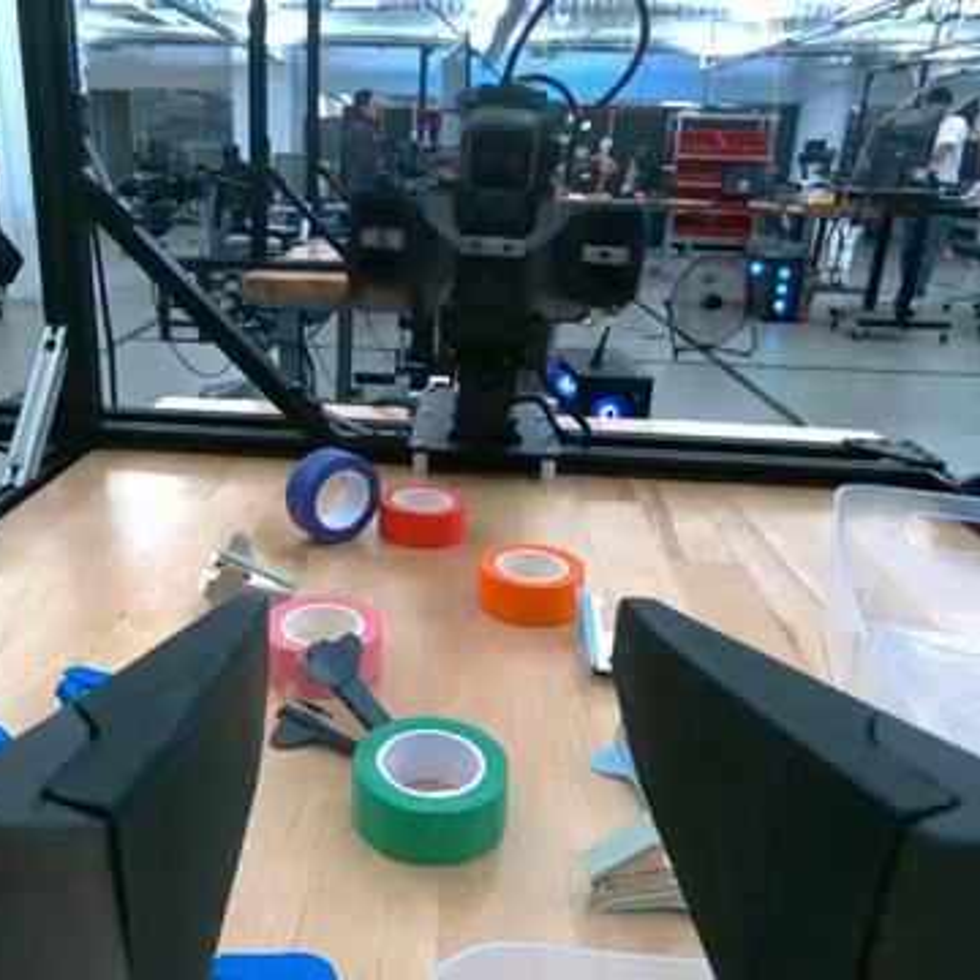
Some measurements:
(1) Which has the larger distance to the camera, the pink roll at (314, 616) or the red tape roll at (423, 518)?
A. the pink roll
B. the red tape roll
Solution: B
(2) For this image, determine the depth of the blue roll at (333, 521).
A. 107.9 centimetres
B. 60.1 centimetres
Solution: B
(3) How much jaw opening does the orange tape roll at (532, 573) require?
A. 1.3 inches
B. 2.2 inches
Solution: B
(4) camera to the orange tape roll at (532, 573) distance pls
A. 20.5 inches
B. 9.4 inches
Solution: A
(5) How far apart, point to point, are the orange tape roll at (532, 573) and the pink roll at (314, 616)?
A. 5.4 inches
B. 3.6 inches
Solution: A
